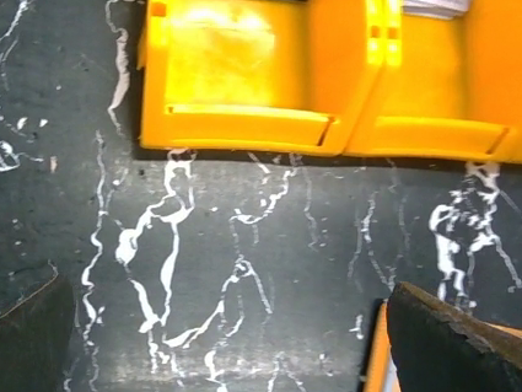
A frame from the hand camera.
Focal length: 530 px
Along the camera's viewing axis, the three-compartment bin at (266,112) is 29.7 cm out.
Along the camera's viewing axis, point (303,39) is 34.9 cm out.
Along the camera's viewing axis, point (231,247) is 33.1 cm out.
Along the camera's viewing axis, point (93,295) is 30.3 cm out.
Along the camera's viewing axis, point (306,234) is 34.7 cm out.
